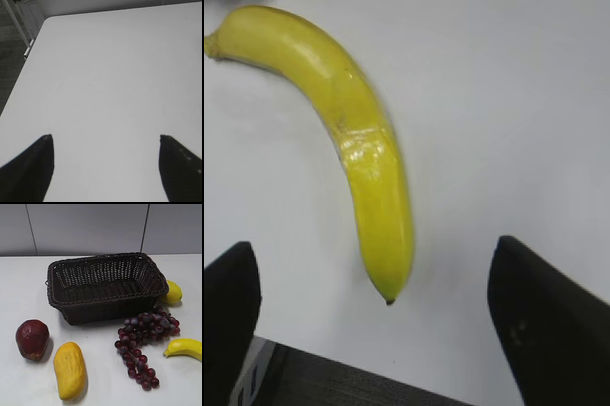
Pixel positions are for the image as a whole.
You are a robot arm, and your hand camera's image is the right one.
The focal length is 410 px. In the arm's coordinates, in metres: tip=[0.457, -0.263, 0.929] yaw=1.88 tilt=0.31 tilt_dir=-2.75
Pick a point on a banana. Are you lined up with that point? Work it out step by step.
Banana: at (355, 144)
Where the gripper would land: (379, 210)
Gap right in the picture ≈ -0.013 m
Gap up in the picture ≈ 0.037 m
Picture right, in the arm's axes = (cos(yaw), sin(yaw)) = (cos(1.88), sin(1.88)) = (-0.304, 0.953)
Picture up, in the arm's axes = (-sin(yaw), cos(yaw)) = (-0.953, -0.304)
Move = gap right · picture right + gap up · picture up = -0.013 · (-0.304, 0.953) + 0.037 · (-0.953, -0.304) = (-0.031, -0.024) m
Goal = tip + move = (0.457, -0.263) + (-0.031, -0.024) = (0.426, -0.287) m
Length of the move = √((-0.031)² + (-0.024)²) = 0.039 m
Lined up (within 0.02 m)? 0.039 ≥ 0.02, so no
